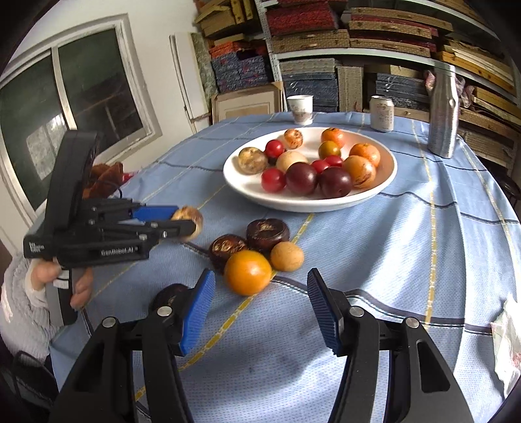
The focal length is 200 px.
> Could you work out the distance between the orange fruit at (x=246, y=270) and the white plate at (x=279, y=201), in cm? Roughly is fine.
That's roughly 8 centimetres.
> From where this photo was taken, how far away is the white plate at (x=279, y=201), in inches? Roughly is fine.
The white plate at (x=279, y=201) sits about 8 inches away.
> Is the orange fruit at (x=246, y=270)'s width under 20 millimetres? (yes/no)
No.
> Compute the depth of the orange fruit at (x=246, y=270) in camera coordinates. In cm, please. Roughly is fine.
It's roughly 15 centimetres from the lens.
